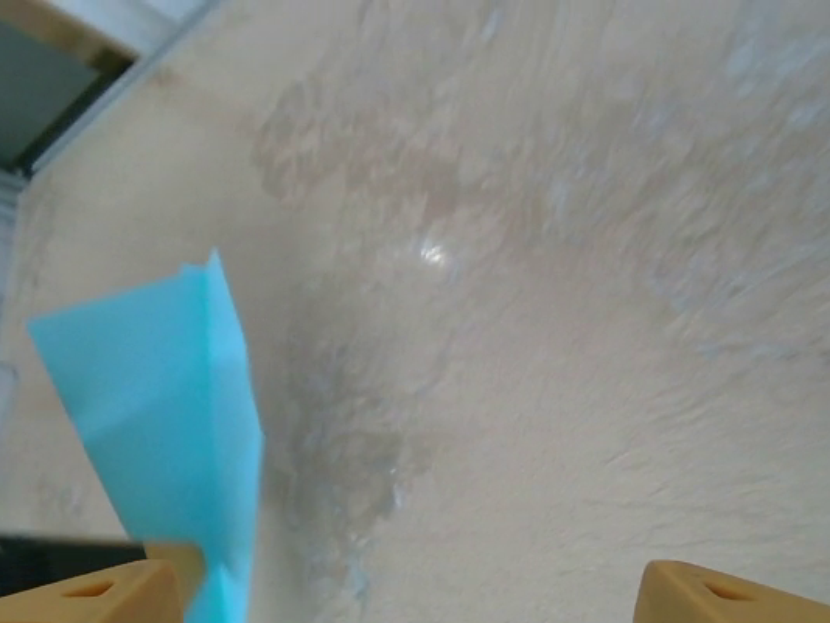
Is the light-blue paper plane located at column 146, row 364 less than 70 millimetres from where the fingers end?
no
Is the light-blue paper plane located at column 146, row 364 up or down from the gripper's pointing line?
down
